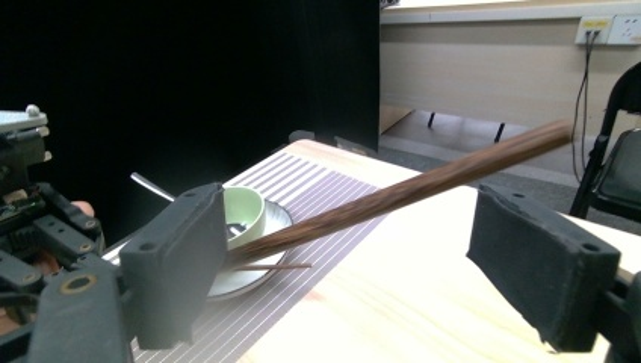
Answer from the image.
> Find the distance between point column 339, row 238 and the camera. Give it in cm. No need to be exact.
44
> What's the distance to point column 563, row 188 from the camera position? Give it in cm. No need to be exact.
141
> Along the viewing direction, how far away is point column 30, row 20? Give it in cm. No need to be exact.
90
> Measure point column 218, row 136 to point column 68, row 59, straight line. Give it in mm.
610
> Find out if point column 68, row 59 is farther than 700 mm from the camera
Yes.
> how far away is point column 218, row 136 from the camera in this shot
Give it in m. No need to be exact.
1.49
